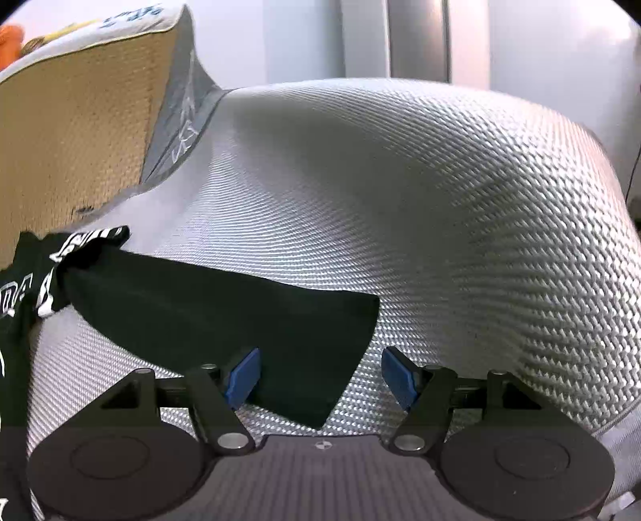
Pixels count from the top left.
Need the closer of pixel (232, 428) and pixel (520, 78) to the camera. pixel (232, 428)
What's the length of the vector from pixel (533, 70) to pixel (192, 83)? 83.1 cm
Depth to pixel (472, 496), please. 3.7 cm
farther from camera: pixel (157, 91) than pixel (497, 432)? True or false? true
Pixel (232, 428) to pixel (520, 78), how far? 86.9 cm
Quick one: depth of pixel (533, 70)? 46.8 cm
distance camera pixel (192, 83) 50.8 cm
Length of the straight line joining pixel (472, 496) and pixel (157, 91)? 66.5 cm
